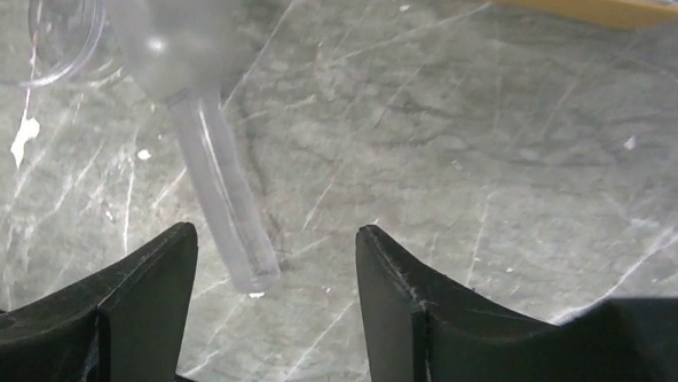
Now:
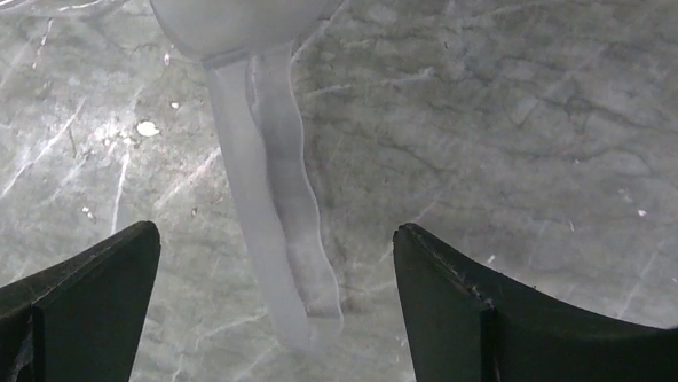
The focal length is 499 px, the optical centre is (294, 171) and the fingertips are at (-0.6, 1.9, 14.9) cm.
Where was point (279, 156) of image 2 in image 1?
[226, 163]
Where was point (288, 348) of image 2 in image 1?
[249, 302]
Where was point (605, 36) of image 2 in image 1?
[418, 61]
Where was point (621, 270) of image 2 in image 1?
[467, 218]
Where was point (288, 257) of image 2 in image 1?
[240, 233]
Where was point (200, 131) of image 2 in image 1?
[177, 152]
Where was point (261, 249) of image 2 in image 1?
[222, 229]
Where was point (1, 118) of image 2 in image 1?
[54, 158]
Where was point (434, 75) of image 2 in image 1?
[317, 99]
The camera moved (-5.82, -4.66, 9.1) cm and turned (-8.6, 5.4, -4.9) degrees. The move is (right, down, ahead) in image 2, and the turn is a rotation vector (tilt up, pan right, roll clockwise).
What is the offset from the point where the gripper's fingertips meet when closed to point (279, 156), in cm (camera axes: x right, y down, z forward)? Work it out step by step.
In image 1: (226, 163)
Lens distortion: small
With the camera's turn undone = (226, 163) rotated by (8.6, -5.4, 4.9) degrees = (180, 78)
Parallax in x = 180 - 279 = -99 px
Pixels from centre = 180 - 294 = -114 px
Depth = (focal length · move right - pixels from centre · move ahead) / parallax = (499 · (-5.82) - (-114) · 9.1) / (-99) = (-2904.18 - (-1037.4)) / (-99) = -1866.78 / (-99) = 18.9 cm
Right of the camera = (x - centre x) · depth / focal length = (279 - 294) · 18.9 / 499 = -0.6 cm
Down from the camera = (y - centre y) · depth / focal length = (156 - 171) · 18.9 / 499 = -0.6 cm
From the fingertips = (right, down, depth) - fingertips = (-0.6, -0.6, 18.9) - (-0.6, 1.9, 14.9) = (0.0, -2.5, 4.0) cm
Would closing now pinch that exact spot? no
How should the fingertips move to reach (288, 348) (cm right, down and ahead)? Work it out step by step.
In image 1: (249, 302)
Lens distortion: small
With the camera's turn undone = (249, 302) rotated by (8.6, -5.4, 4.9) degrees = (195, 219)
Parallax in y = 219 - 348 = -129 px
Pixels from centre = 219 - 171 = 48 px
Depth = (focal length · move down - pixels from centre · move ahead) / parallax = (499 · (-4.66) - 48 · 9.1) / (-129) = (-2325.34 - 436.8) / (-129) = -2762.14 / (-129) = 21.4 cm
Right of the camera = (x - centre x) · depth / focal length = (288 - 294) · 21.4 / 499 = -0.3 cm
Down from the camera = (y - centre y) · depth / focal length = (348 - 171) · 21.4 / 499 = 7.6 cm
From the fingertips = (right, down, depth) - fingertips = (-0.3, 7.6, 21.4) - (-0.6, 1.9, 14.9) = (0.3, 5.7, 6.5) cm
Would closing now pinch that exact spot? no
